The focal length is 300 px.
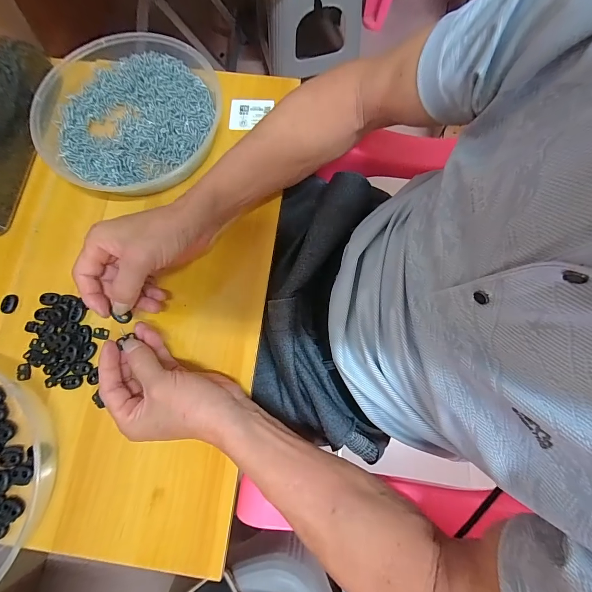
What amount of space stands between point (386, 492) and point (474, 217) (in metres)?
0.251

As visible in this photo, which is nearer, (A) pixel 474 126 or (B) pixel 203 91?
(A) pixel 474 126

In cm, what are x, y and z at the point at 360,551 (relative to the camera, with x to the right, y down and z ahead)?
(5.2, 20.6, 24.3)

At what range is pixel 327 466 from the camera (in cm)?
27.4

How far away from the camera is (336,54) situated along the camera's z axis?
94.5 centimetres

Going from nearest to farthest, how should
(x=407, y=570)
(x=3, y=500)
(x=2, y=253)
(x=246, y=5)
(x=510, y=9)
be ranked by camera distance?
(x=510, y=9) → (x=407, y=570) → (x=3, y=500) → (x=2, y=253) → (x=246, y=5)

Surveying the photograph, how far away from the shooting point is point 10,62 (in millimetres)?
371

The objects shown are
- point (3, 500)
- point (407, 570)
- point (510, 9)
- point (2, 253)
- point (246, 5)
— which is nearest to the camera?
point (510, 9)

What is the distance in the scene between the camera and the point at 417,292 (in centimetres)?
25.5

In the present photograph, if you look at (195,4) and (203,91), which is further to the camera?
(195,4)

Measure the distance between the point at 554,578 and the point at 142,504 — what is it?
329 millimetres

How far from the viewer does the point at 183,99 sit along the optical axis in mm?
400

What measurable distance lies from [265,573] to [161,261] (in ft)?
1.629

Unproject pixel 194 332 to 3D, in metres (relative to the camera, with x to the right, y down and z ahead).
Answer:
(-0.116, 0.042, 0.345)

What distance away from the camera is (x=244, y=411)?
0.274 m

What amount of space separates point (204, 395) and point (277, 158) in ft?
0.792

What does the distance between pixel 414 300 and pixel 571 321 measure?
0.349ft

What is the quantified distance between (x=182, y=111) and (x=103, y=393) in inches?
13.85

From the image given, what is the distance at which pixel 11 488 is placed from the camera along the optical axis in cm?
30.3

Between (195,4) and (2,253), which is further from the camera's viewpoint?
(195,4)

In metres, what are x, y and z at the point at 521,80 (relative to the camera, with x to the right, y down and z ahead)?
(0.151, -0.144, 0.203)

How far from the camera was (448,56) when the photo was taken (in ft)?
0.788

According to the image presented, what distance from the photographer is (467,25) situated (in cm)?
23.1
